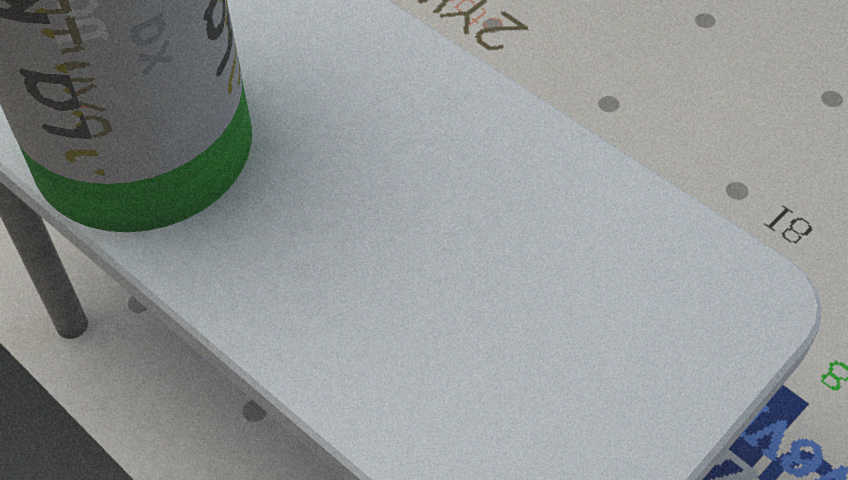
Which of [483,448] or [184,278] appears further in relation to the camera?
[184,278]

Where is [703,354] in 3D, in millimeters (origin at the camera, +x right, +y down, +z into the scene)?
(48, 20, 222)

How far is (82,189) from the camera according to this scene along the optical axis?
9.04 inches

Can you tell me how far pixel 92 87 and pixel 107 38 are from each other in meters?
0.011

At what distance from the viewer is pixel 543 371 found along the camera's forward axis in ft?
0.725

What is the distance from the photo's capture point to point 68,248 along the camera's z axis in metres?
0.356

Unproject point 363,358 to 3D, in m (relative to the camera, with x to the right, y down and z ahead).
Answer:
(-0.010, 0.020, 0.223)

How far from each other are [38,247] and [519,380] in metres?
0.140

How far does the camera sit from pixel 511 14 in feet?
1.324

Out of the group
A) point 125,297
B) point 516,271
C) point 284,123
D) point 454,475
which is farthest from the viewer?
point 125,297

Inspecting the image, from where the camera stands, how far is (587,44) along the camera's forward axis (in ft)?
1.299

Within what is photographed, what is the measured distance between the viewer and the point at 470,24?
1.318 feet

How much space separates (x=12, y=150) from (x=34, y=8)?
0.214 feet

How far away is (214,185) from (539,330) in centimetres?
6.6

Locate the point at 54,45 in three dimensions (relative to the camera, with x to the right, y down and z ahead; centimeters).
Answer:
(-5.7, -3.0, 19.8)

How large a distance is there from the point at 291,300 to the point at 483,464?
0.151ft

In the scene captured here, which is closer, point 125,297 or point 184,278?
point 184,278

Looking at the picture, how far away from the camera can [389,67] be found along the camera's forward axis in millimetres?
261

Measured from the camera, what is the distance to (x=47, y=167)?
228 mm

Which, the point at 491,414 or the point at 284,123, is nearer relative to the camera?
the point at 491,414

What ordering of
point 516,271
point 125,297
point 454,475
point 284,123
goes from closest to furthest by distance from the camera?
point 454,475 < point 516,271 < point 284,123 < point 125,297

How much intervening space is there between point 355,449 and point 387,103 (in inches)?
2.95

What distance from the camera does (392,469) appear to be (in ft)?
0.693
